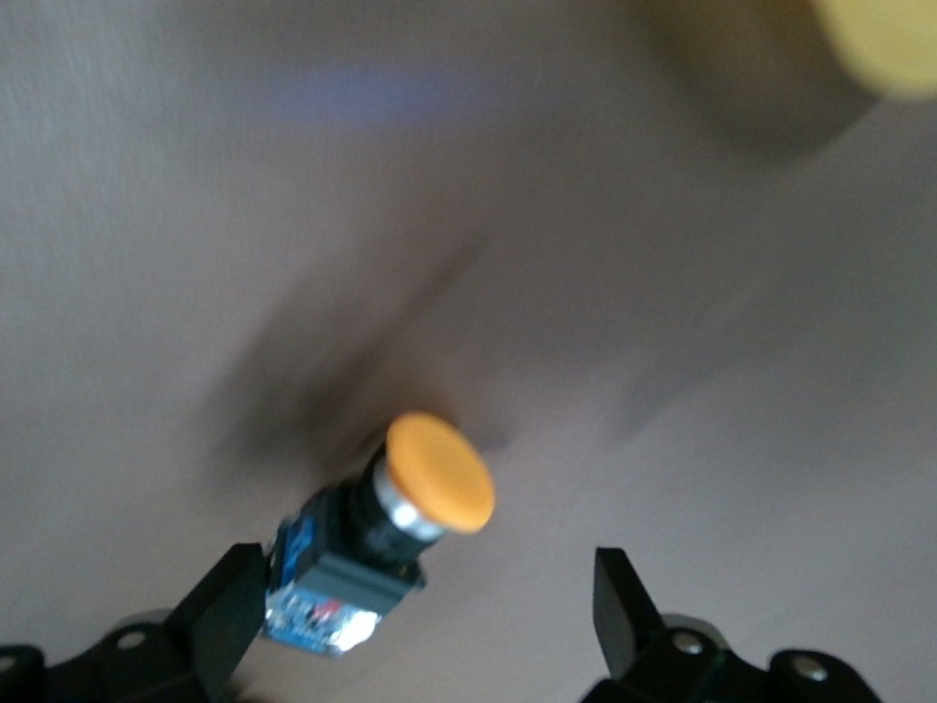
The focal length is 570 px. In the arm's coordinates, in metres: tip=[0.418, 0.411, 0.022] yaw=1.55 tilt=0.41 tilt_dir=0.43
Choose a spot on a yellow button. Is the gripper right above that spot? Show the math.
Yellow button: at (437, 469)
Spot straight below the gripper: (433, 554)
Offset right in the picture ≈ 0.002 m
Offset up in the picture ≈ 0.029 m
Picture right, in the arm's axes = (cos(yaw), sin(yaw)) = (cos(1.55), sin(1.55)) = (0.021, 1.000)
Picture up, in the arm's axes = (-sin(yaw), cos(yaw)) = (-1.000, 0.021)
Move = offset right * picture right + offset up * picture up = 0.002 * (0.021, 1.000) + 0.029 * (-1.000, 0.021) = (-0.029, 0.003) m
New position = tip + move = (0.418, 0.411) + (-0.029, 0.003) = (0.389, 0.414) m
Distance to move = sqrt((-0.029)^2 + 0.003^2) = 0.029 m
Lined up (within 0.02 m)? 0.029 >= 0.02, so no
